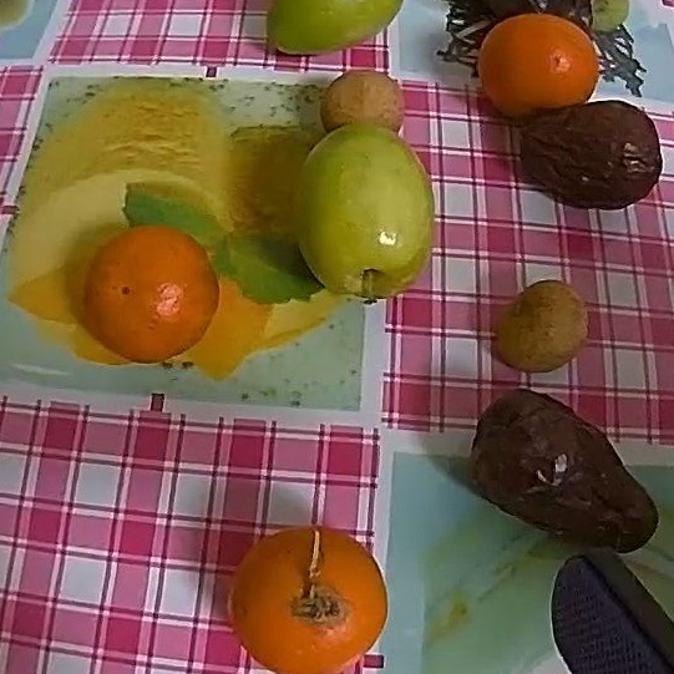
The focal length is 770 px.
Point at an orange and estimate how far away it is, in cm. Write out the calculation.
Pixel: (150, 285)
Edge pixels: (150, 226), (150, 361)
Size in the image = 361 − 226 = 135 px
Actual size ≈ 3.5 cm
Depth = focal length × actual size / size in the image = 770 × 3.5 / 135 = 20.0 cm
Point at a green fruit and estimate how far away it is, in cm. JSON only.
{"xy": [364, 191], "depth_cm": 19.0}
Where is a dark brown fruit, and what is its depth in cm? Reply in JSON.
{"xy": [599, 157], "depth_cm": 20.0}
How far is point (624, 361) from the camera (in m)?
0.20
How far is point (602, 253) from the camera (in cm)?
21.5
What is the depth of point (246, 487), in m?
0.20
